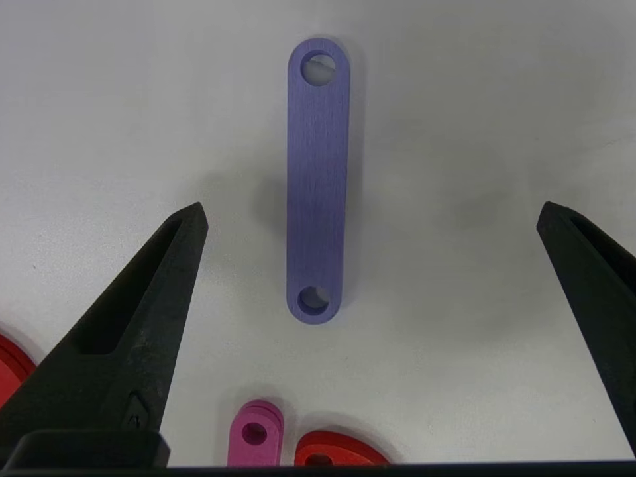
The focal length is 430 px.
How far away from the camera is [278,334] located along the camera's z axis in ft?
0.50

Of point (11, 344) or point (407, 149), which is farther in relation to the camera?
point (11, 344)

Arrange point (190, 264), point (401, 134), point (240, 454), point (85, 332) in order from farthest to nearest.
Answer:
point (240, 454), point (401, 134), point (190, 264), point (85, 332)

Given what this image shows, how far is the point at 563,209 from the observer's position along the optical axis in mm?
108

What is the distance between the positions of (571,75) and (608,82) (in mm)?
11

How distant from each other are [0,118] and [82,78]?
3.3cm

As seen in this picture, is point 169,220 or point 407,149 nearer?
point 169,220

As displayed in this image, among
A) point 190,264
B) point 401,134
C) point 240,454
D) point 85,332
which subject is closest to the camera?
point 85,332

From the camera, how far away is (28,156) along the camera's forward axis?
15.0 cm

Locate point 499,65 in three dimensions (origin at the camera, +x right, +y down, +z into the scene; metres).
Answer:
(0.056, -0.053, 0.127)

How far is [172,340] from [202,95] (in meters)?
0.08

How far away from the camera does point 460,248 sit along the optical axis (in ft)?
0.45

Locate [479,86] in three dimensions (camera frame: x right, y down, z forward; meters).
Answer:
(0.050, -0.047, 0.129)

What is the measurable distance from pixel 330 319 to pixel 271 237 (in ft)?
0.11

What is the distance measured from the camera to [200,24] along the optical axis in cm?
13.5

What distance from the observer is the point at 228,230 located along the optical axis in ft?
0.48

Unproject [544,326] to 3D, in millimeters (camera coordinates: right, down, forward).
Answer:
(77, 30, 140)

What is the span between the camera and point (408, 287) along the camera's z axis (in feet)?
0.47

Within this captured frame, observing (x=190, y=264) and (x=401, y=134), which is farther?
(x=401, y=134)

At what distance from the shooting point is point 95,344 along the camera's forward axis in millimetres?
80

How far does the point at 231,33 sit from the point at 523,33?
0.09m

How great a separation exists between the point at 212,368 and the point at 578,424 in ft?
0.43

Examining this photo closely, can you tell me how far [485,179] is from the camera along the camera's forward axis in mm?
133
